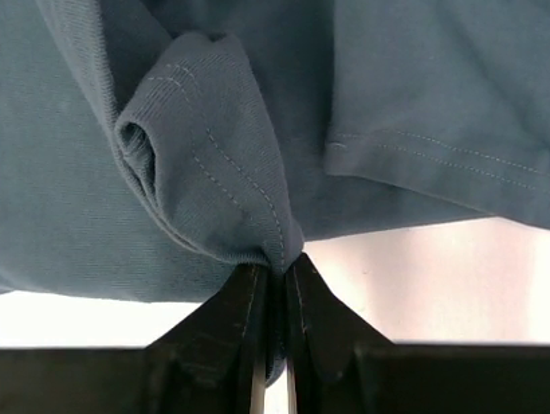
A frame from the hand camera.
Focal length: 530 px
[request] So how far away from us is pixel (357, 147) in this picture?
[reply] Along the camera's viewing axis, pixel (357, 147) is 19.8 cm out.
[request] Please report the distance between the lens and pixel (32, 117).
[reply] The depth of pixel (32, 117) is 16.5 cm.
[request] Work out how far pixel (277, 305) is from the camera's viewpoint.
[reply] The distance from the camera to pixel (277, 305) is 12.5 cm.
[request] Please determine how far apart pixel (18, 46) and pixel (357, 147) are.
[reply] The straight-line distance between pixel (18, 46) and pixel (357, 147) is 11.9 cm.
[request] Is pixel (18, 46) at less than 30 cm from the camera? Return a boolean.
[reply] True
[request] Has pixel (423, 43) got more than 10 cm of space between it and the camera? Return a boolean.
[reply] True
